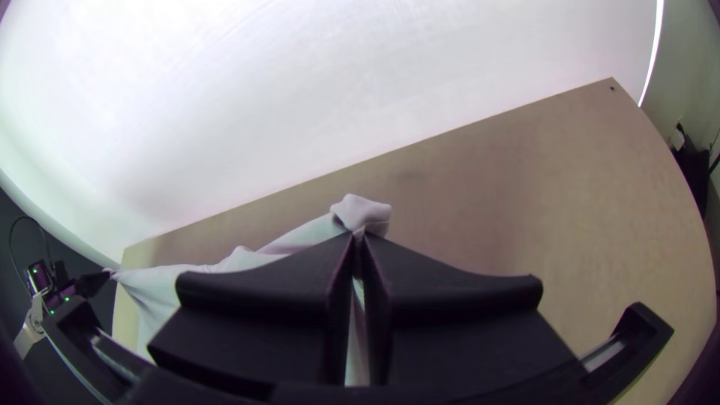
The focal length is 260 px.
Input: Say the depth of the spot at (163, 25). Measure in cm. Return JSON.
Output: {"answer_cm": 16.7}
Input: So how far away from us is the spot at (472, 223) in this picture? Measure in cm. Return JSON.
Output: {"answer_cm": 20.2}
Input: depth from camera for the spot at (508, 96)
Measure in cm. Return JSON.
Output: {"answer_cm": 26.1}
Input: The spot at (407, 80) — depth? Measure in cm. Return JSON.
Output: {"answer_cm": 25.1}
Input: Estimate the distance from the camera to the spot at (316, 94). Measure in cm. Return JSON.
Output: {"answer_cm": 25.7}
Input: How far back from the lens is the spot at (561, 205)? Measure in cm. Return JSON.
Output: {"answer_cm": 16.9}
Input: Between the spot at (163, 25) and the spot at (561, 205), how far is it? Measure in cm. Return JSON.
Output: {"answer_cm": 40.3}
